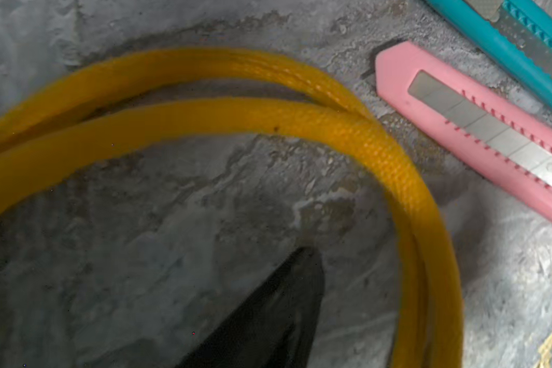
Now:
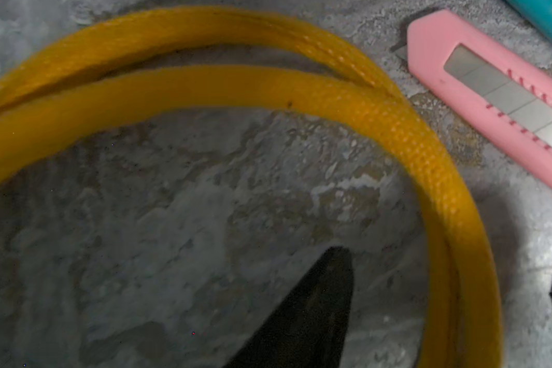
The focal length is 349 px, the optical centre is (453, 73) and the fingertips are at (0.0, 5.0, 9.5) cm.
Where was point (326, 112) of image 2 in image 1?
[307, 134]
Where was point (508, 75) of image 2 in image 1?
[462, 95]
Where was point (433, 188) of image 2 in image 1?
[400, 193]
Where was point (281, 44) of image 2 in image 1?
[263, 77]
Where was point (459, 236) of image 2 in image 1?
[424, 232]
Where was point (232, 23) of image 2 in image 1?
[217, 60]
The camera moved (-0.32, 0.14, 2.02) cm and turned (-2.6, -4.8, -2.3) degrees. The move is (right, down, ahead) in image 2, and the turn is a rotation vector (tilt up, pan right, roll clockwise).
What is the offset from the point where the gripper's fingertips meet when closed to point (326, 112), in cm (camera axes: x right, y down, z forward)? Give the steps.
In image 1: (307, 134)
Lens distortion: small
Without the rotation = (307, 134) rotated by (2.6, 4.8, 2.3) degrees = (339, 111)
Shift in x = 339 - 326 = 13 px
Pixels from centre = 339 - 453 = -114 px
Depth = (focal length * move right - pixels from centre * move ahead) / shift = (349 * (-0.32) - (-114) * 2.02) / 13 = (-111.68 - (-230.28)) / 13 = 118.6 / 13 = 9.1 cm
Right of the camera = (x - centre x) * depth / focal length = (326 - 453) * 9.1 / 349 = -3.3 cm
Down from the camera = (y - centre y) * depth / focal length = (112 - 73) * 9.1 / 349 = 1.0 cm
From the fingertips = (right, down, depth) - fingertips = (-3.3, 1.0, 9.1) - (0.0, 5.0, 9.5) = (-3.3, -4.0, -0.4) cm
Between the fingers? no
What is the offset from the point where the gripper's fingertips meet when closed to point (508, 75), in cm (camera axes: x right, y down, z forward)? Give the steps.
In image 1: (462, 95)
Lens distortion: small
Without the rotation = (462, 95) rotated by (2.6, 4.8, 2.3) degrees = (491, 80)
Shift in x = 491 - 508 = -17 px
Pixels from centre = 491 - 453 = 38 px
Depth = (focal length * move right - pixels from centre * move ahead) / shift = (349 * (-0.32) - 38 * 2.02) / (-17) = (-111.68 - 76.76) / (-17) = -188.44 / (-17) = 11.1 cm
Right of the camera = (x - centre x) * depth / focal length = (508 - 453) * 11.1 / 349 = 1.7 cm
Down from the camera = (y - centre y) * depth / focal length = (75 - 73) * 11.1 / 349 = 0.1 cm
From the fingertips = (right, down, depth) - fingertips = (1.7, 0.1, 11.1) - (0.0, 5.0, 9.5) = (1.7, -4.9, 1.6) cm
Between the fingers? no
